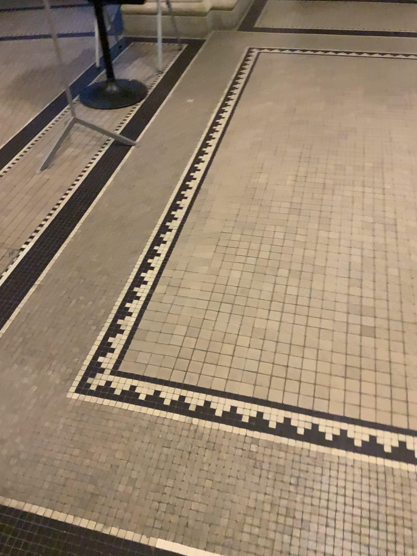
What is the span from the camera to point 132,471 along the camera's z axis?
48.1 inches

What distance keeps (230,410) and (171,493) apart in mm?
280

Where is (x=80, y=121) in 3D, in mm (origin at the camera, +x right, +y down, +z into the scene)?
(-716, -847, 2586)

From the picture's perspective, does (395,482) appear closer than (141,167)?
Yes

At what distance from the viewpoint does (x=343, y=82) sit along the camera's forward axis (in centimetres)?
296

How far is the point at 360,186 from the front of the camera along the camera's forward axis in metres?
2.12

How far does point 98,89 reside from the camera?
9.86 feet

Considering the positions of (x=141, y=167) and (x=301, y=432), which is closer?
(x=301, y=432)

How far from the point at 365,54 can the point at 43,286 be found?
2853mm

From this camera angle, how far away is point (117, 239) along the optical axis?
1918mm

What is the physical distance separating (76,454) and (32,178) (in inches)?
58.8

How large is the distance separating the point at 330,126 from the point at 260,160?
53cm

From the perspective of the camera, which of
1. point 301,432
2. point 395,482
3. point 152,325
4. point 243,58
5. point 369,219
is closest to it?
point 395,482

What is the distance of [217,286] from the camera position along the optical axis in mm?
1698

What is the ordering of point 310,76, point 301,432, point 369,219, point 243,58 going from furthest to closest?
point 243,58 > point 310,76 > point 369,219 > point 301,432

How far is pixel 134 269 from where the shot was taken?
1784 millimetres

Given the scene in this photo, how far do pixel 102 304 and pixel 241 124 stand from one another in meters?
1.47

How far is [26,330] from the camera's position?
1.58m

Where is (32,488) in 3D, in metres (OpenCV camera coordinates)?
(-0.46, 0.57, 1.20)

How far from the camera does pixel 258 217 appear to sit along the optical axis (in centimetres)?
199

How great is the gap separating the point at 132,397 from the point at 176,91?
2.21m

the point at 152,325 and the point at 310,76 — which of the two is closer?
the point at 152,325

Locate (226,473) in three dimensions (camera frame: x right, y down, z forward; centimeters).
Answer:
(5, 53, 121)
